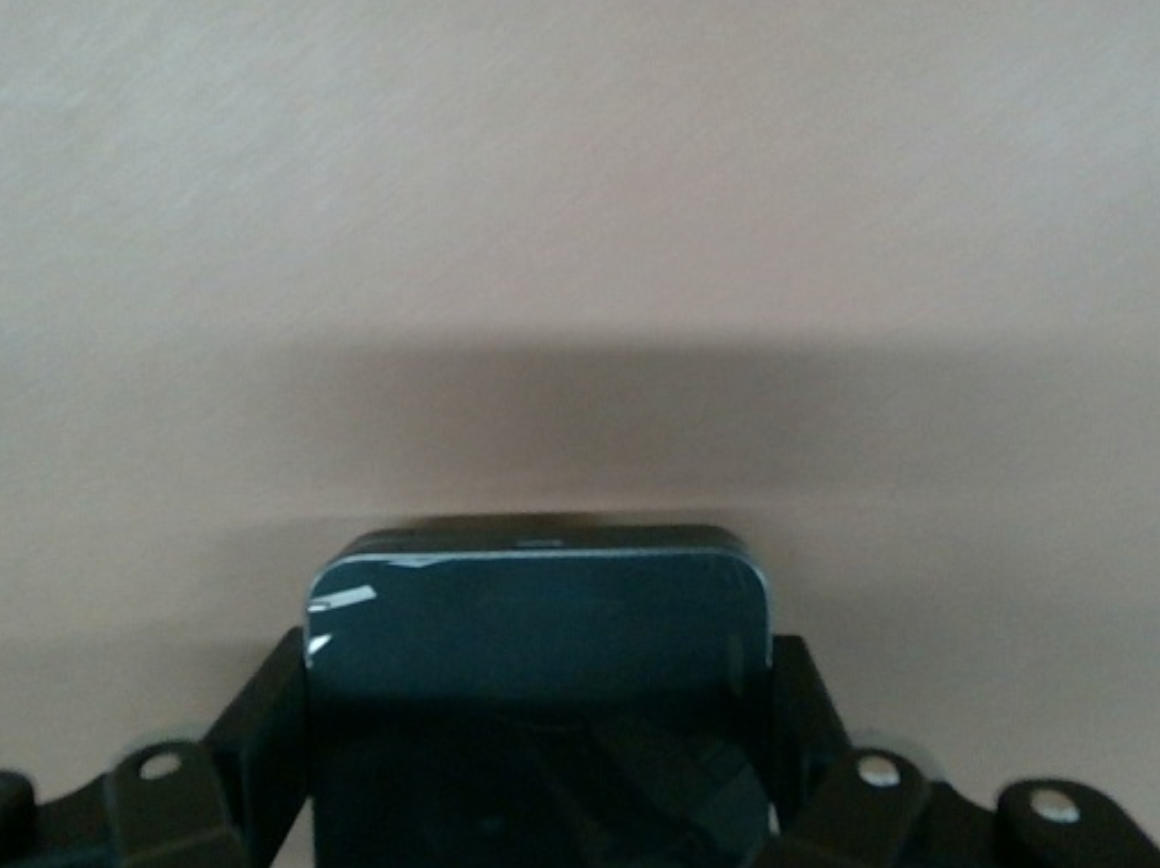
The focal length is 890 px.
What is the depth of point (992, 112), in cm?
17.5
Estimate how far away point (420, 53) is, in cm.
15.9
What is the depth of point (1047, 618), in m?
0.188
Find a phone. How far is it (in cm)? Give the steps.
Position in the image: (538, 686)
Opposite edges: (311, 703), (766, 703)
Span in the image = 766 - 311 = 455 px
Physical span: about 7.1 cm
Distance = focal length * physical span / span in the image = 890 * 7.1 / 455 = 13.9 cm
